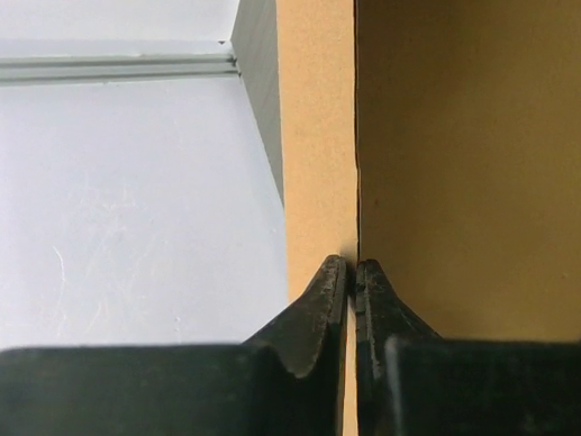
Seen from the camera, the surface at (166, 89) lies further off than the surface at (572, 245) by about 61.0 cm.
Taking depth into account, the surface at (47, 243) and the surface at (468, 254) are 63.4 cm apart.
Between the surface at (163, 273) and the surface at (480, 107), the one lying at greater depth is the surface at (163, 273).
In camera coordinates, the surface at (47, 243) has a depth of 70.6 cm.
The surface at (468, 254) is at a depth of 22.3 cm.
